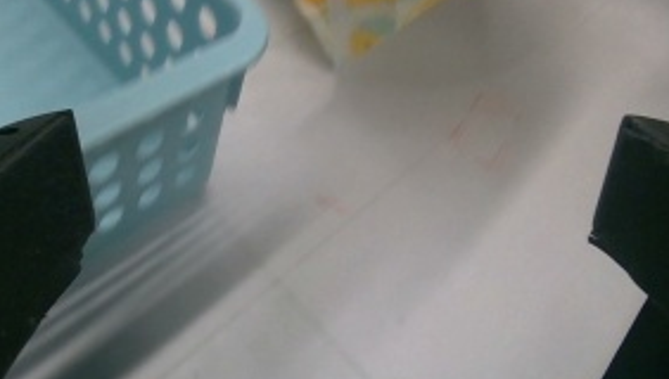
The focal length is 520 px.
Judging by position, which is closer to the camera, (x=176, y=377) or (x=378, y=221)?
(x=176, y=377)

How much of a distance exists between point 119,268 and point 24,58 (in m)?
0.106

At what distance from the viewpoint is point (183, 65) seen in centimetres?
12.6

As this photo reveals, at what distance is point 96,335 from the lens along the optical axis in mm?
164

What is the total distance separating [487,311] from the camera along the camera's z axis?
0.673 ft

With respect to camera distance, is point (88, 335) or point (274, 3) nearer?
point (88, 335)

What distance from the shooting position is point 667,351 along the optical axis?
215mm

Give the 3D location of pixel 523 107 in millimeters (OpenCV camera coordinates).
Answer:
(99, -43, 276)

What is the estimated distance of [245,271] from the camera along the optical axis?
18.9 cm

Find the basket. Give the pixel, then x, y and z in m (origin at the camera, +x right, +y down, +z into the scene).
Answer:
(43, 13), at (-0.133, -0.081, 0.225)

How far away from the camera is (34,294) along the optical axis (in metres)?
0.071

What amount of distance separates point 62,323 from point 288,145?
11.1cm

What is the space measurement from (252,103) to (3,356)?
0.179m

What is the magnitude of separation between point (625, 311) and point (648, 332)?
0.012 m

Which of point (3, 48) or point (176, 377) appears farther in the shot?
point (3, 48)

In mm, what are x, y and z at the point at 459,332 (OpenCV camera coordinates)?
(46, 54, 197)

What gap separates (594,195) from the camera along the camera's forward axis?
255mm

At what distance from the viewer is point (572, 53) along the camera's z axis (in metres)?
0.314
